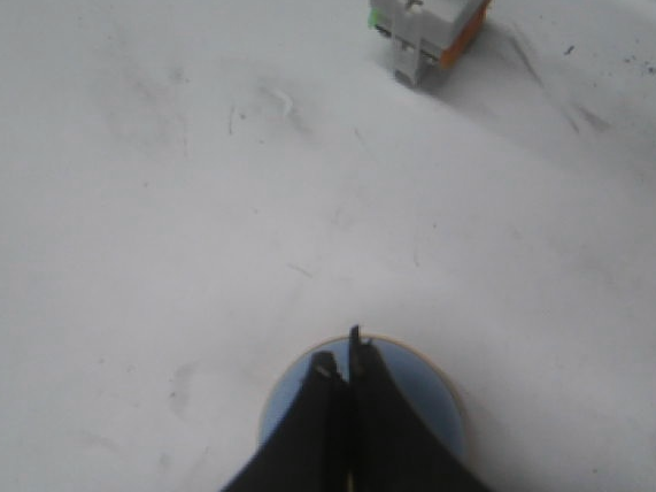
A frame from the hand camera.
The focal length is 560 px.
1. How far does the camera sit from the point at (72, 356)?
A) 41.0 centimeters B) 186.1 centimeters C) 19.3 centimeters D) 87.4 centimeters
C) 19.3 centimeters
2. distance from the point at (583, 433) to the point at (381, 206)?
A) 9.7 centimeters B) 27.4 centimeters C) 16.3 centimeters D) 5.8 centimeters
A) 9.7 centimeters
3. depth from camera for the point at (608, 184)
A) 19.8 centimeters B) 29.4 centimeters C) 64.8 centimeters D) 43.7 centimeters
A) 19.8 centimeters
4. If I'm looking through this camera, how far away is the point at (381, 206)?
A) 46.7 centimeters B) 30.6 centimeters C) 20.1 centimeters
C) 20.1 centimeters
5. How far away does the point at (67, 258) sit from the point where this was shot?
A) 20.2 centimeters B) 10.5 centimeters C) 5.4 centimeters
A) 20.2 centimeters
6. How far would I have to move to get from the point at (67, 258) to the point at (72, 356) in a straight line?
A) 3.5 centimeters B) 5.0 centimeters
A) 3.5 centimeters
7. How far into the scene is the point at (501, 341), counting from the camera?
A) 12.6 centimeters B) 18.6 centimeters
B) 18.6 centimeters
